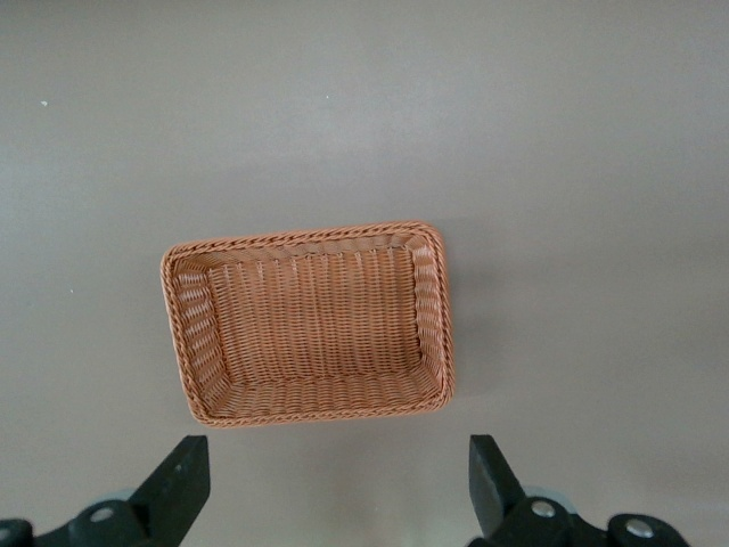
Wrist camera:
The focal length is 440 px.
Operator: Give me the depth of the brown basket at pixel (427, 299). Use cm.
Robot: 56.3 cm
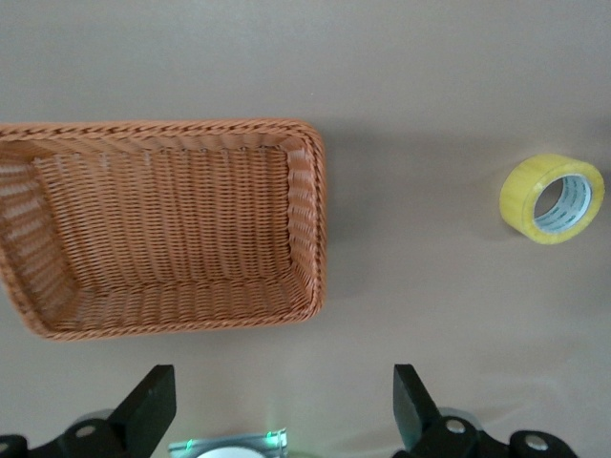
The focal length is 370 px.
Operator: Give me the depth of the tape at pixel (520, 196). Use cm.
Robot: 45.5 cm
